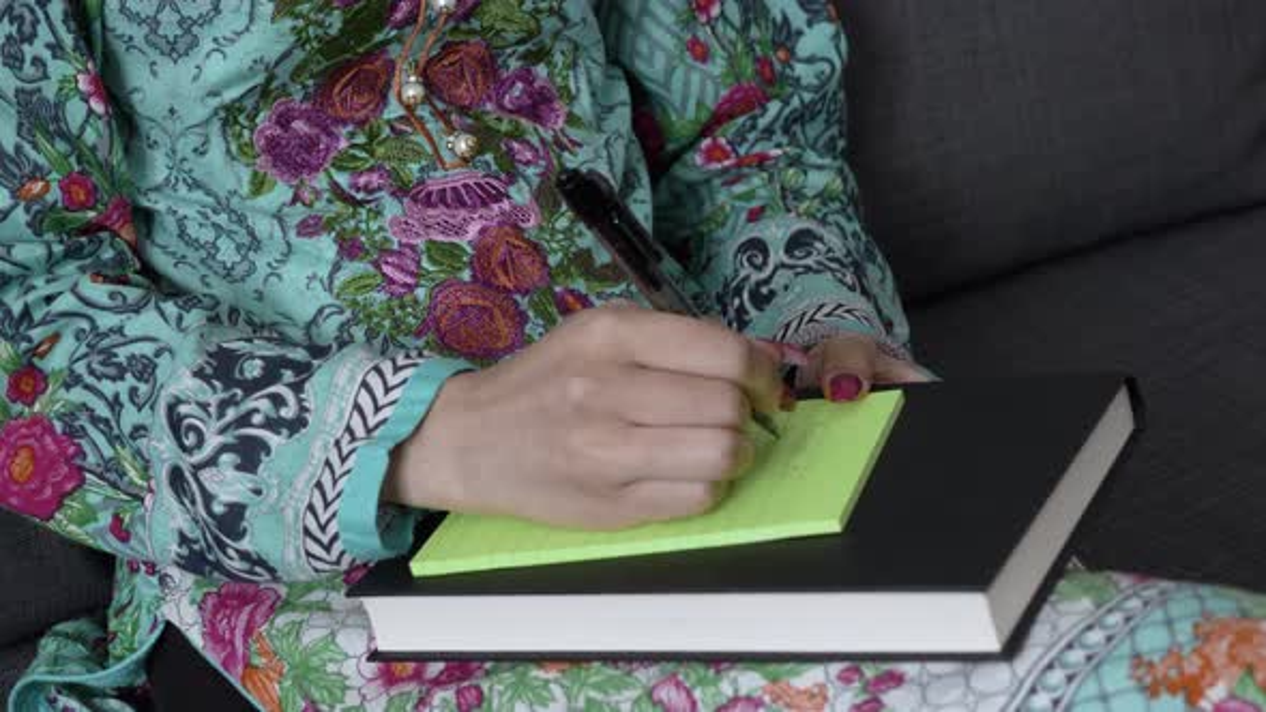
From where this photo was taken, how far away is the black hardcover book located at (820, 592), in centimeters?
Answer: approx. 92.1 cm
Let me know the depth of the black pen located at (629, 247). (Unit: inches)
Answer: approx. 42.7 in
